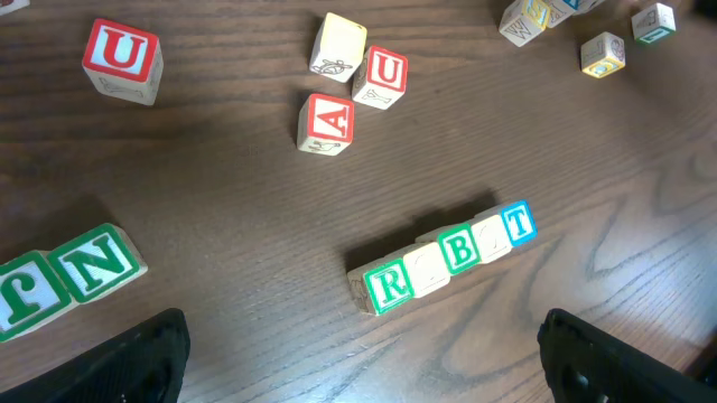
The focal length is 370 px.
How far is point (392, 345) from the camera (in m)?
0.258
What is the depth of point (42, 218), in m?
0.193
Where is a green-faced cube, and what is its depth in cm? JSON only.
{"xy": [98, 262], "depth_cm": 17.4}
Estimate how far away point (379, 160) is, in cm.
27.8
